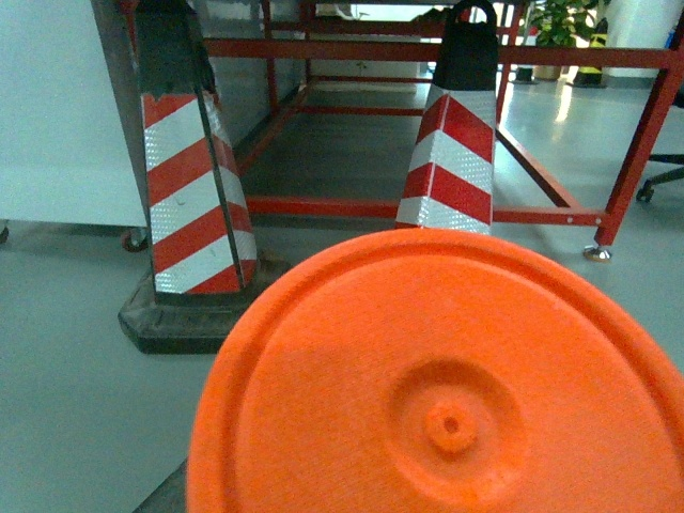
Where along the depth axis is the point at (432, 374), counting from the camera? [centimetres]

7.8 cm.

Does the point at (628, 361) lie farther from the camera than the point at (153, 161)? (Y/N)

N.

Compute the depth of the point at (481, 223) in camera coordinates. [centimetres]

92.3 cm.

